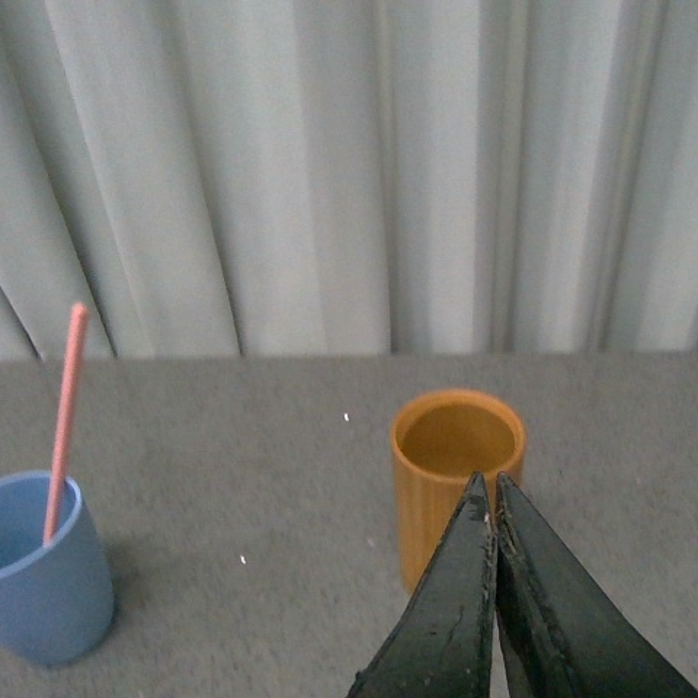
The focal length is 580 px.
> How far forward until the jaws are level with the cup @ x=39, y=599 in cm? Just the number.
12.5
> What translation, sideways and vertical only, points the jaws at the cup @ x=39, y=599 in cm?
left by 21.7 and down by 19.9
